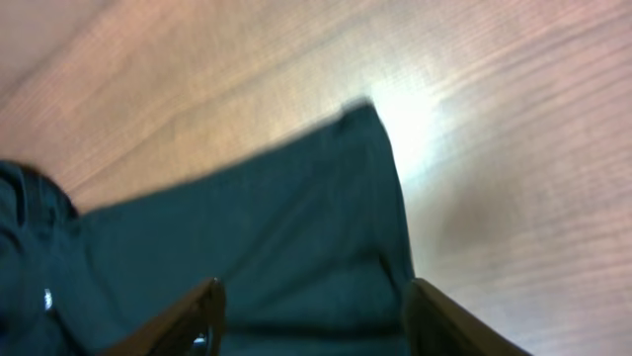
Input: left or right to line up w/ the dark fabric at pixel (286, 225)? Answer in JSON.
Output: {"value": "left"}
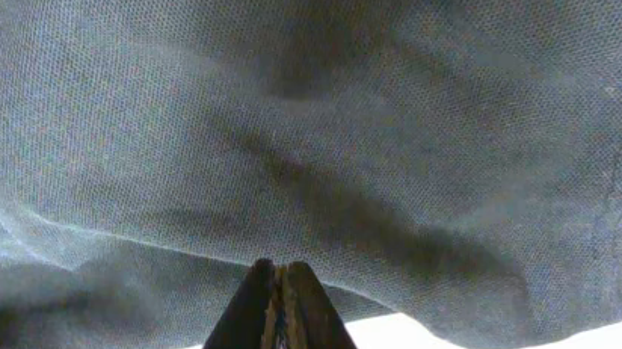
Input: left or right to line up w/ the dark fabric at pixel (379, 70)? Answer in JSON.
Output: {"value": "right"}
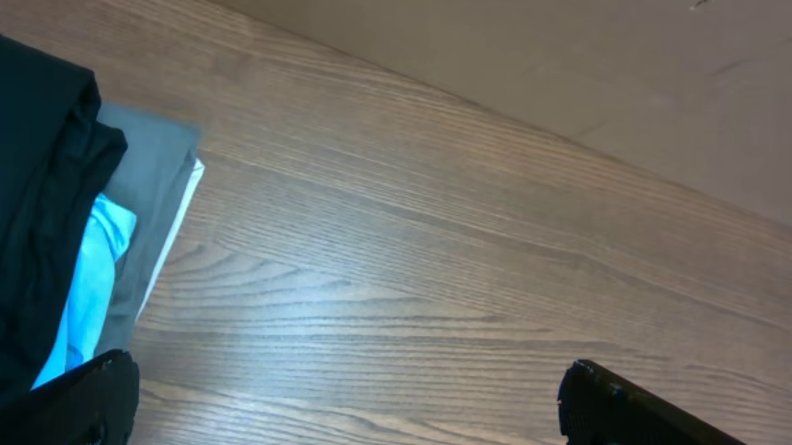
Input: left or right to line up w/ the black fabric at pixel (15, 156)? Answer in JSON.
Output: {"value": "left"}
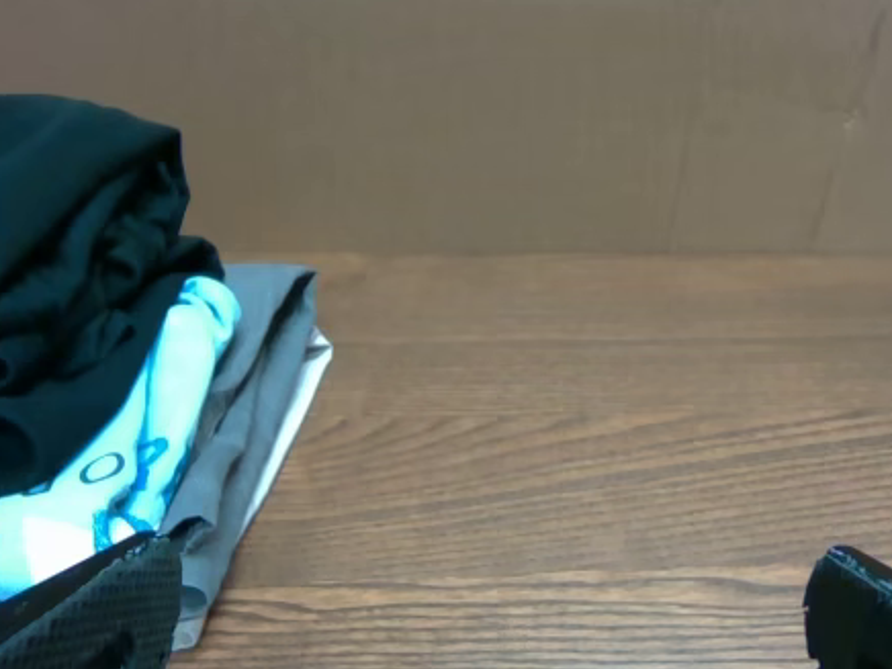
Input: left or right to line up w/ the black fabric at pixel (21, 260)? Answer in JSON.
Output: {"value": "left"}
